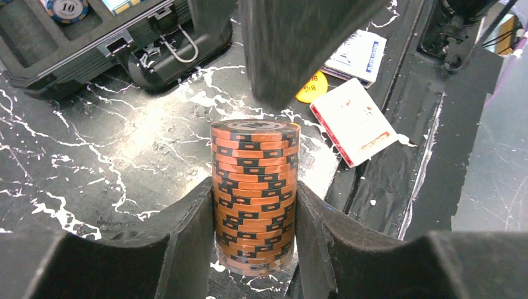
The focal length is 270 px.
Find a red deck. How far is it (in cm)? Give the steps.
Pixel: (355, 122)
Edge pixels: (332, 89), (375, 154)
Size in the image = √((375 - 332)² + (154 - 89)²) = 78 px
Actual size ≈ 9.0 cm
Depth = focal length · actual size / size in the image = 270 · 9.0 / 78 = 31.2 cm
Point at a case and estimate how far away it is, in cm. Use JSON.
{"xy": [75, 58], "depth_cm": 27.2}
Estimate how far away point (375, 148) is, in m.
0.308
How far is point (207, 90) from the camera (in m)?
0.331
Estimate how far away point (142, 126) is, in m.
0.314
